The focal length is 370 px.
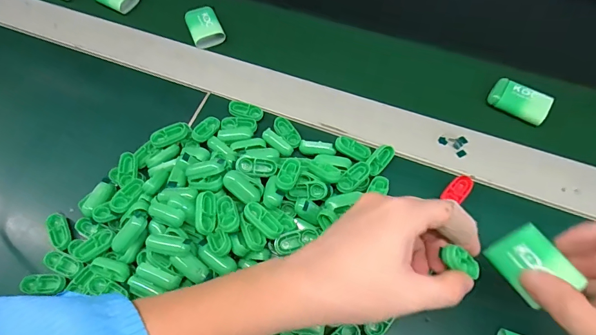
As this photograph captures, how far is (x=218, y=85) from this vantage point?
0.39m

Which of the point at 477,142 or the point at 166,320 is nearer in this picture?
the point at 166,320

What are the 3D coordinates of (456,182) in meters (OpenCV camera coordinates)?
(0.134, 0.013, 0.331)

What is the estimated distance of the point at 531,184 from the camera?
34.0cm

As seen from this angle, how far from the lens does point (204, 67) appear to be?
0.41 meters

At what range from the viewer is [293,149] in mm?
345

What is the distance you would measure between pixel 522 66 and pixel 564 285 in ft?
1.79

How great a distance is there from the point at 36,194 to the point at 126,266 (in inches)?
12.95

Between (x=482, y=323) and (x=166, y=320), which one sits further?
(x=482, y=323)

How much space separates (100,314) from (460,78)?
480 mm

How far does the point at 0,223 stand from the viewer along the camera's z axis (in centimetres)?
34.0

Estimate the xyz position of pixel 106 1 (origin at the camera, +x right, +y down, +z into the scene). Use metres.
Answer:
(-0.230, -0.200, 0.436)

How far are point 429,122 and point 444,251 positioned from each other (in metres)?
0.16

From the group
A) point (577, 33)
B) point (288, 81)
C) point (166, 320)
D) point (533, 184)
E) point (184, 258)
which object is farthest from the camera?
point (577, 33)

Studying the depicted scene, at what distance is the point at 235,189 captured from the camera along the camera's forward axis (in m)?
0.28

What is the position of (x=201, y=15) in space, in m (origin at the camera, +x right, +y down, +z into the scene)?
(-0.110, -0.173, 0.418)

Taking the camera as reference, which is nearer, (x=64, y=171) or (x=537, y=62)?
(x=64, y=171)

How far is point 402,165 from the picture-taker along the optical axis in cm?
34.6

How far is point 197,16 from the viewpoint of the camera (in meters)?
0.42

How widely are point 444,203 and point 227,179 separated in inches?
6.00

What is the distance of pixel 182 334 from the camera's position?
0.660 feet

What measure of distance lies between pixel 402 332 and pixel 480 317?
0.06 metres

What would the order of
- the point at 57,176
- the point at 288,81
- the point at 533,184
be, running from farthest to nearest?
the point at 57,176 → the point at 288,81 → the point at 533,184
